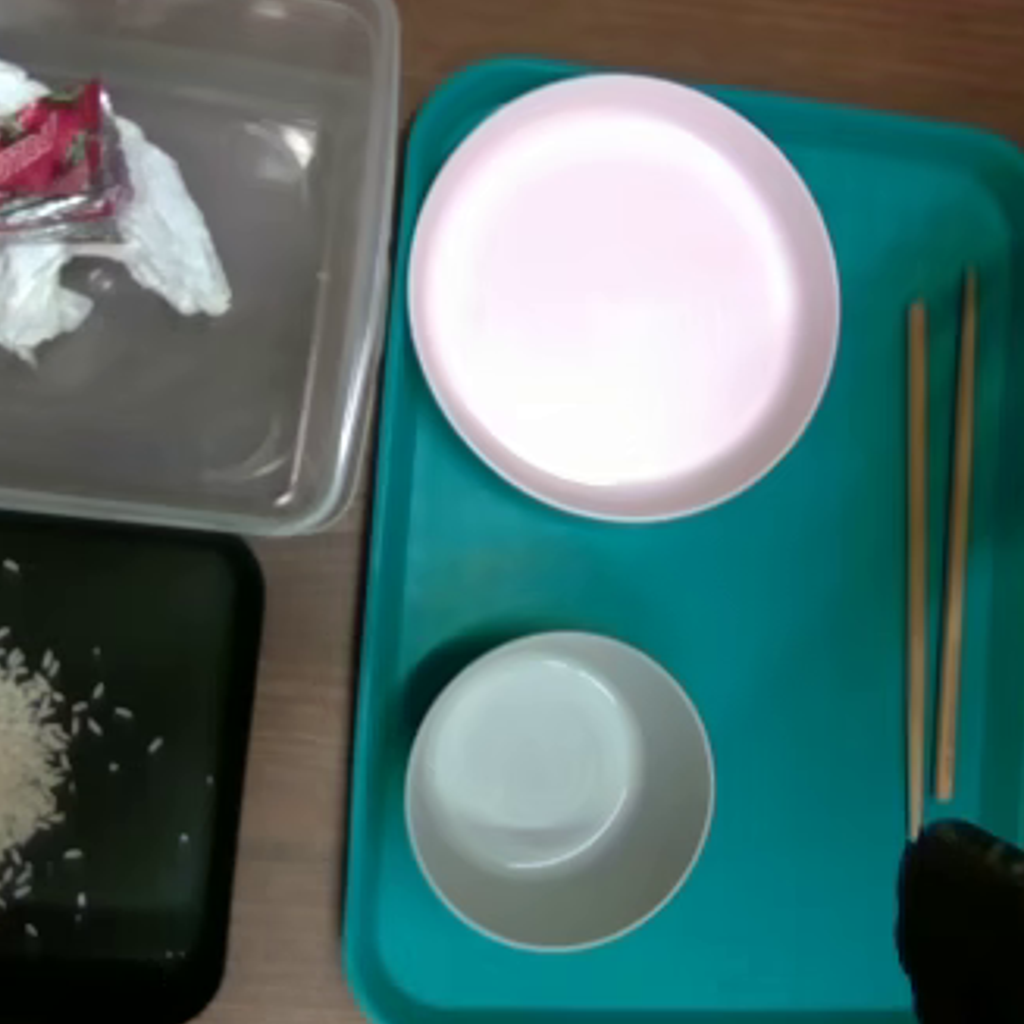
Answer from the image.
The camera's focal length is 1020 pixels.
To lose sight of the red shiny foil-like wrapper as quickly as possible by panning, which way should the camera go, left or right?
=> right
Suppose the red shiny foil-like wrapper gets nudged to the left in the picture; would it end up more centred?
=> no
